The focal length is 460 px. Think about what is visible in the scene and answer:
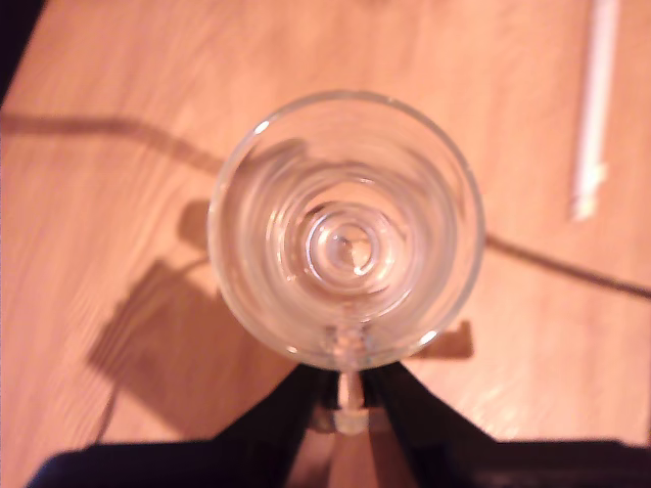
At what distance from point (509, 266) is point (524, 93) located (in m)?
0.105

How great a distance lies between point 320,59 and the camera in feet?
0.987

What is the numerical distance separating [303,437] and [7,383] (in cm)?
29.1

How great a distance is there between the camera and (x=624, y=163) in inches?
10.16

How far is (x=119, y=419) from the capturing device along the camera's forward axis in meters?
0.276

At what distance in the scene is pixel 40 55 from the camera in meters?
0.336

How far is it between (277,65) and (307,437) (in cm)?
26.9

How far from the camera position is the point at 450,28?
0.290m

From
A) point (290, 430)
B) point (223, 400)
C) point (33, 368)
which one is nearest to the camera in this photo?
point (290, 430)

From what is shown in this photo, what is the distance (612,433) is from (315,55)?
27.7 centimetres

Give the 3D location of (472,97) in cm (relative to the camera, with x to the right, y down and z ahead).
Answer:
(8.9, -8.8, 28.0)

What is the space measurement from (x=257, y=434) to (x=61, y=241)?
277 mm

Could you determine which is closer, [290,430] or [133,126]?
[290,430]

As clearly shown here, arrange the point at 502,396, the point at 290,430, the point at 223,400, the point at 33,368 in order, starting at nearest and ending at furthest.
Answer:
the point at 290,430
the point at 502,396
the point at 223,400
the point at 33,368

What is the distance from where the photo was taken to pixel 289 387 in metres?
0.100

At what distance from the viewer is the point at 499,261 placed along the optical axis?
0.259 m

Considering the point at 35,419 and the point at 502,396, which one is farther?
the point at 35,419

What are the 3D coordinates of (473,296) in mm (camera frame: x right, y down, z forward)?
(83, 29, 258)

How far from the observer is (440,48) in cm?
28.9

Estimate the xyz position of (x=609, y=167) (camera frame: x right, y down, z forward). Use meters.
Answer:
(0.160, -0.043, 0.259)

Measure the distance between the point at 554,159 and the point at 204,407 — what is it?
248 millimetres

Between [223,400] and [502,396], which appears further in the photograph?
[223,400]

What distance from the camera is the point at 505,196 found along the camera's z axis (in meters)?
0.266
